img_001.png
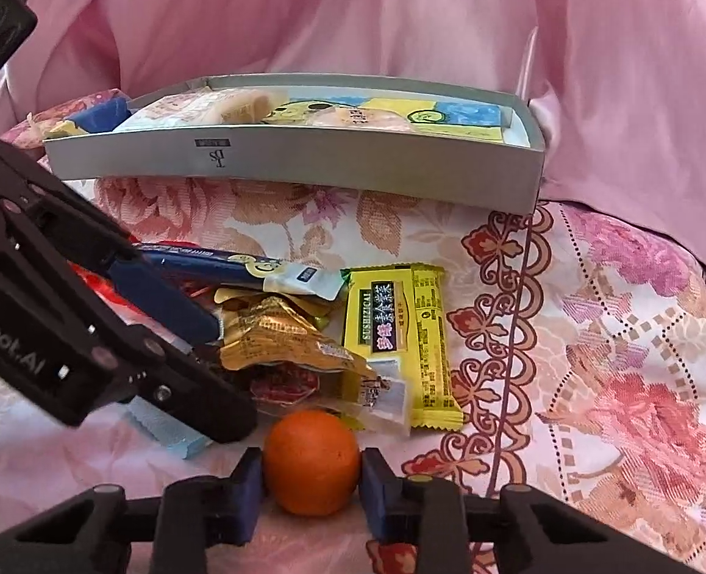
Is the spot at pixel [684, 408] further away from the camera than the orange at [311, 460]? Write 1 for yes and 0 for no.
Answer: 1
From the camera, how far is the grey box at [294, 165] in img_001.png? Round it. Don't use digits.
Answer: twenty-four centimetres
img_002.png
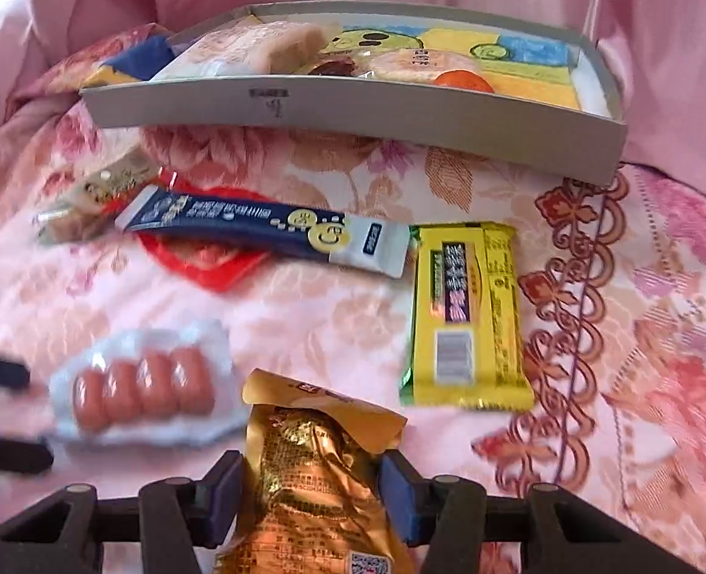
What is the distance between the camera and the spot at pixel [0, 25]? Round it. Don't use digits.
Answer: thirty-one centimetres
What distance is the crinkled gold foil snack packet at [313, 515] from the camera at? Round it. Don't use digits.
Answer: eleven centimetres
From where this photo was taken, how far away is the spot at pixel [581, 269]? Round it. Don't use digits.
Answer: twenty-two centimetres
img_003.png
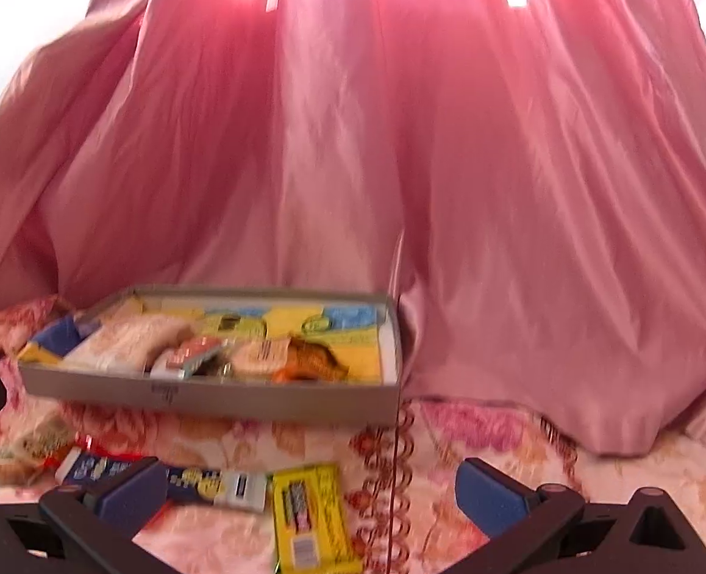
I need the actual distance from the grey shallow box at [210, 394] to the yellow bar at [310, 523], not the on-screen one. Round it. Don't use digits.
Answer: twelve centimetres
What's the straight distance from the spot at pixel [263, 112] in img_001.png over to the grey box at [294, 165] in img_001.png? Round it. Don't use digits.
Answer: fifteen centimetres
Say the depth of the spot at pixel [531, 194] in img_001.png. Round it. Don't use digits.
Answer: twenty-one centimetres
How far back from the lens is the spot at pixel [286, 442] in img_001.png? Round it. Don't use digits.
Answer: thirteen centimetres
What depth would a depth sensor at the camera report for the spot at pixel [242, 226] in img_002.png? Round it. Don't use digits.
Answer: twenty-four centimetres
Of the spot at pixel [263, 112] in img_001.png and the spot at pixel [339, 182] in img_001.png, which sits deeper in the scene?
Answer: the spot at pixel [263, 112] in img_001.png
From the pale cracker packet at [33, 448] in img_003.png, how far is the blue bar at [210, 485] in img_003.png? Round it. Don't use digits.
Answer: seventeen centimetres
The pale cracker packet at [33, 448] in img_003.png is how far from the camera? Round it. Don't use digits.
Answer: thirty centimetres
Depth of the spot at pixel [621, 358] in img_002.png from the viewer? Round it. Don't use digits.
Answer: nineteen centimetres
